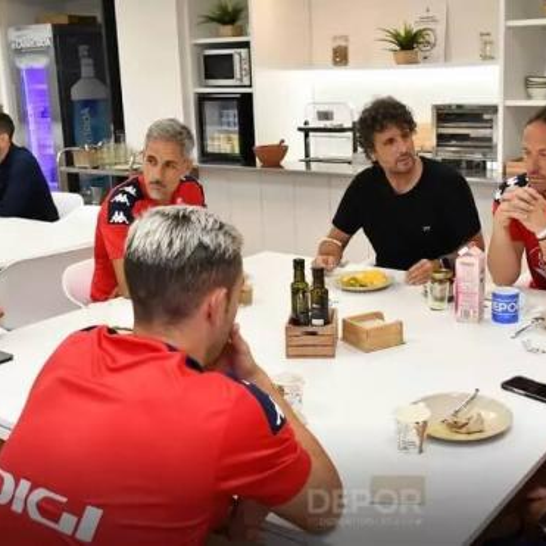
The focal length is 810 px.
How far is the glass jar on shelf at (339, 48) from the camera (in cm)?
530.9
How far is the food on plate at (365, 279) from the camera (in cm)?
279.3
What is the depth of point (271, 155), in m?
5.223
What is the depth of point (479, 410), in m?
1.721
